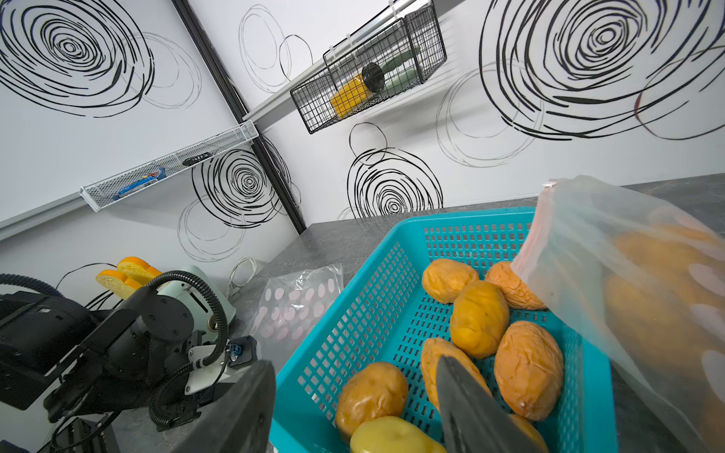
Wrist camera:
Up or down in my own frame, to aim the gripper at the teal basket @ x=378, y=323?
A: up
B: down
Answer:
B: down
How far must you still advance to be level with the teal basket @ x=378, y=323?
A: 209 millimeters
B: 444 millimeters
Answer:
A: 209 millimeters
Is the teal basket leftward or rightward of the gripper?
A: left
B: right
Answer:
B: right
